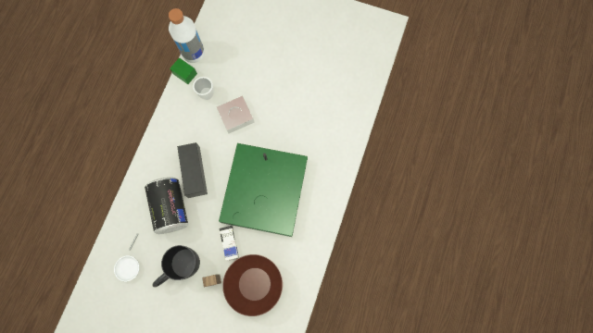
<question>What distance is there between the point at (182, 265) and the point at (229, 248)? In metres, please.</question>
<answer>Around 0.111m</answer>
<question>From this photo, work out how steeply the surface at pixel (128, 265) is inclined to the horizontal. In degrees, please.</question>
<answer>Around 1 deg</answer>
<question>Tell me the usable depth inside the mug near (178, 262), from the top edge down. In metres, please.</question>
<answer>Around 0.061m</answer>
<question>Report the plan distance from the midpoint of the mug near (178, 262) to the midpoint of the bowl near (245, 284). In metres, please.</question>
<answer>Around 0.161m</answer>
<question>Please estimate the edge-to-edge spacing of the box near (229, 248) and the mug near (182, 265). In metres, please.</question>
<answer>Around 0.055m</answer>
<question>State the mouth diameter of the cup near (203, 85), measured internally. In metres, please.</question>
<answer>Around 0.040m</answer>
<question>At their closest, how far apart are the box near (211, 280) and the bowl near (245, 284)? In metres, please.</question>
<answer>Around 0.011m</answer>
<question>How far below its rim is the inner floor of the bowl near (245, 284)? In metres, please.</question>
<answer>Around 0.043m</answer>
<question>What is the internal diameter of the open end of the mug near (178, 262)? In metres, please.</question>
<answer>Around 0.068m</answer>
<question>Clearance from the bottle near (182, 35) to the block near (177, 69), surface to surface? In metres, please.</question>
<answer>Around 0.010m</answer>
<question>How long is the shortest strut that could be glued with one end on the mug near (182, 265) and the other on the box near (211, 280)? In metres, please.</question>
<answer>Around 0.023m</answer>
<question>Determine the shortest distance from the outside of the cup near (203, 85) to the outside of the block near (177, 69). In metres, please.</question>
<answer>Around 0.030m</answer>
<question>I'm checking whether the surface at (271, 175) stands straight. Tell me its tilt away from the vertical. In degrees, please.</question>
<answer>Around 90 deg</answer>
